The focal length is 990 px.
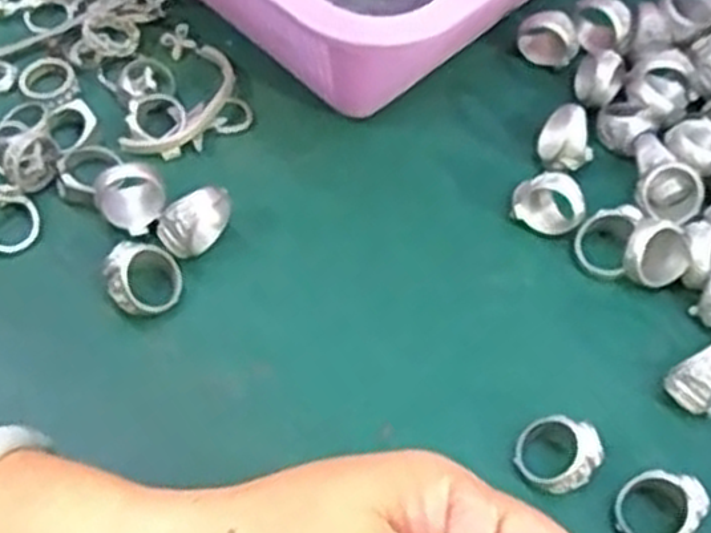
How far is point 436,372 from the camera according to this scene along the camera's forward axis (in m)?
0.358

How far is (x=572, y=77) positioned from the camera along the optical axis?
43.7 cm

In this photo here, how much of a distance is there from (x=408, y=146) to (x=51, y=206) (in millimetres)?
147

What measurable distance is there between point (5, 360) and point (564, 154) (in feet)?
0.740

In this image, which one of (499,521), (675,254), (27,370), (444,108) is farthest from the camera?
(444,108)

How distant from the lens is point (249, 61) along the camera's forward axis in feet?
1.388

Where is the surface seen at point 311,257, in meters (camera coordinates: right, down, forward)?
(-0.017, -0.004, 0.378)

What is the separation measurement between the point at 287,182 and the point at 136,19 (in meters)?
0.106

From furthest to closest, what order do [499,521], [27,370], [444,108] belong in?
[444,108] → [27,370] → [499,521]

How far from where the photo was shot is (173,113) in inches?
15.81

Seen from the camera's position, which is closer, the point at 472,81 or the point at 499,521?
the point at 499,521

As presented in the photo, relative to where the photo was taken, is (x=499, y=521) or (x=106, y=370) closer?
(x=499, y=521)

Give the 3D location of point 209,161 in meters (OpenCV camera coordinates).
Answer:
(-0.059, -0.042, 0.395)

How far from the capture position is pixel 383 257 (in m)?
0.383

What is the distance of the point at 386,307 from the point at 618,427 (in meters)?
0.092

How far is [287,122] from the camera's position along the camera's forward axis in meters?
0.410

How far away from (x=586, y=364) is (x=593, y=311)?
0.024m

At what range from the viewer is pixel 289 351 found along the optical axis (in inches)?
14.10

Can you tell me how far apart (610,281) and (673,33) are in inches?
4.90

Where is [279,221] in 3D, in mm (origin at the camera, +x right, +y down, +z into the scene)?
(-30, -18, 384)

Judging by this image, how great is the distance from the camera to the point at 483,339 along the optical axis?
366 millimetres

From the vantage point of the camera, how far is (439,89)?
1.412 feet

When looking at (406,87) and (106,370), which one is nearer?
(106,370)
